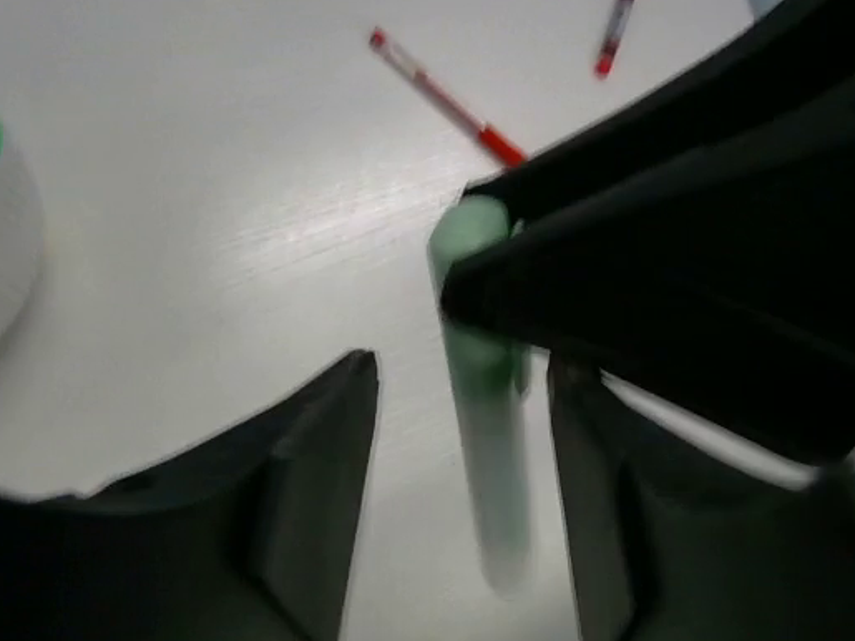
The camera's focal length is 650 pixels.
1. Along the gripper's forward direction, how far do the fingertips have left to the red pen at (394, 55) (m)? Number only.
0.261
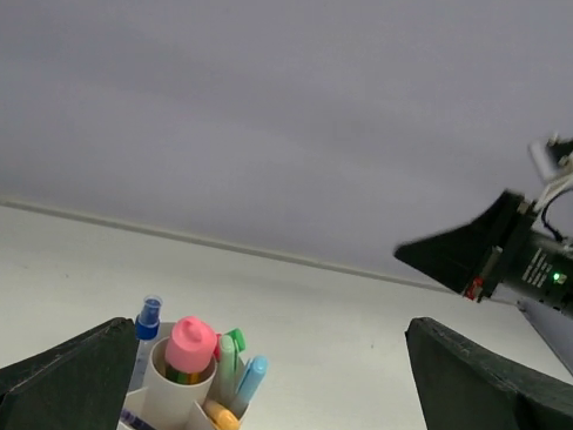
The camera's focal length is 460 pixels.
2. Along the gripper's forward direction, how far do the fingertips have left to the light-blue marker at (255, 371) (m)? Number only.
0.114
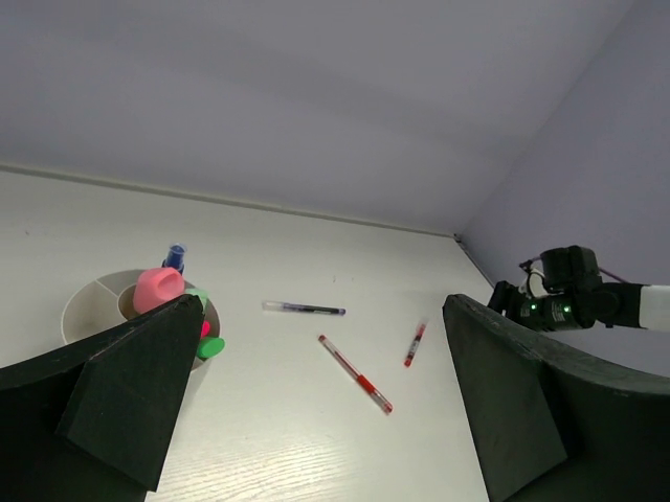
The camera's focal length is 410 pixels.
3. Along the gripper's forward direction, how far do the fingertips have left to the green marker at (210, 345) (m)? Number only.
0.100
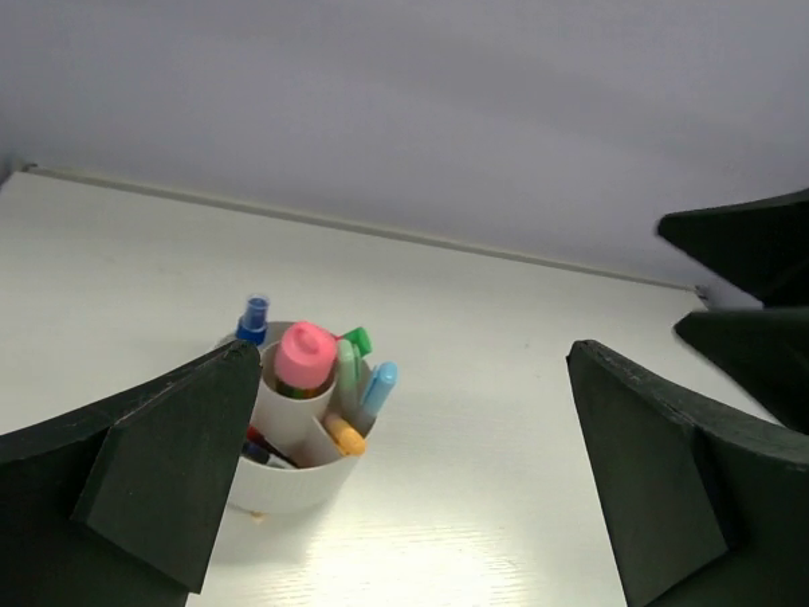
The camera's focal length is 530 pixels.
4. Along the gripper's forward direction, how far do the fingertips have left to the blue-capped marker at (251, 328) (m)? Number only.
0.151
